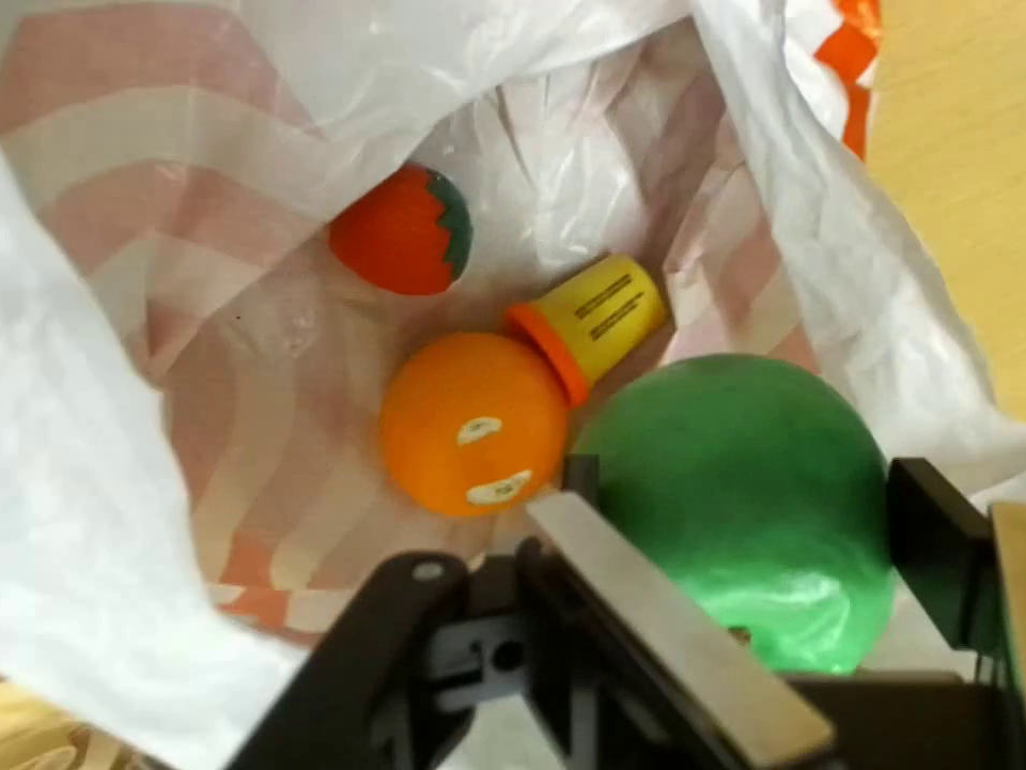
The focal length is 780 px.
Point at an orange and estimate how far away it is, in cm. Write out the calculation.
Position in the image: (470, 412)
Edge pixels: (380, 461), (563, 386)
Apparent size = sqrt((563 - 380)^2 + (461 - 386)^2) = 198 px
True size: about 8.5 cm
Distance from the camera = focal length * true size / apparent size = 780 * 8.5 / 198 = 33.5 cm
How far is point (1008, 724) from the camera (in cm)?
8.7
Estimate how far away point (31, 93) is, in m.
0.21
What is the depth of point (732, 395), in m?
0.17
